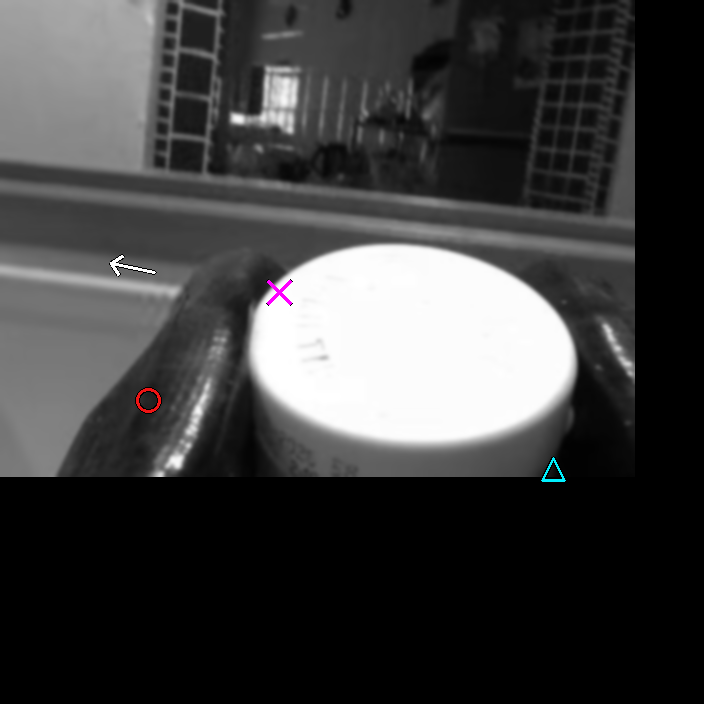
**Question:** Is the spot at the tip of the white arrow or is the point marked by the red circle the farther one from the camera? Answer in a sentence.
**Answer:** It would be the spot at the tip of the white arrow.

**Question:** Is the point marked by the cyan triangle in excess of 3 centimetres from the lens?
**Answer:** Yes

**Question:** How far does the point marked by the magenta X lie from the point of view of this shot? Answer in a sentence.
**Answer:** Its depth is about 7.4 centimetres.

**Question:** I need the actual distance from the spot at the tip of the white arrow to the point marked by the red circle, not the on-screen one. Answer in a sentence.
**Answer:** I'd say 20.1 centimetres.

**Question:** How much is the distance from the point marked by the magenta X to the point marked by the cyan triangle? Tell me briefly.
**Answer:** Straight line: 3.6 centimetres.

